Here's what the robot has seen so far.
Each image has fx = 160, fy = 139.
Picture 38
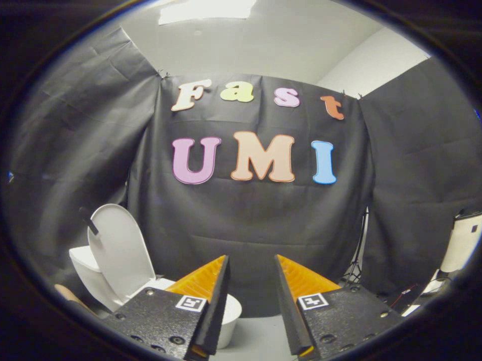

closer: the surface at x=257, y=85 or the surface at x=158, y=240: the surface at x=158, y=240
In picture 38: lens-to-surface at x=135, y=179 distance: 74.8 centimetres
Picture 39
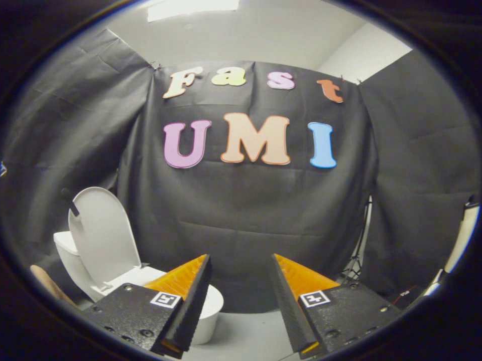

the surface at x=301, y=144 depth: 71.1 centimetres
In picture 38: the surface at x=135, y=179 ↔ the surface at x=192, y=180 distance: 33.3 centimetres
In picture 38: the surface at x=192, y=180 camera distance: 79.9 centimetres
